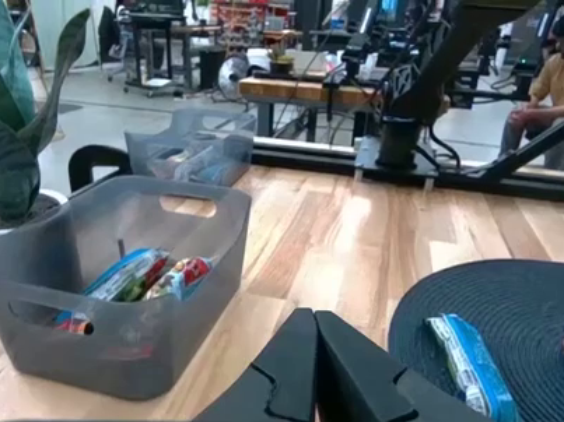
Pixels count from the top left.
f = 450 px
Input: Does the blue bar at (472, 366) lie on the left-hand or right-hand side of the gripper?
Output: Right
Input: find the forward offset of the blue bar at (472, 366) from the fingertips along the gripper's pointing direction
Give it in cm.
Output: Roughly 16.1 cm
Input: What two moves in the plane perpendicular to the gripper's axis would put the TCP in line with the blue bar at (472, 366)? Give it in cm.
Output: Right by 11.7 cm, down by 11.7 cm
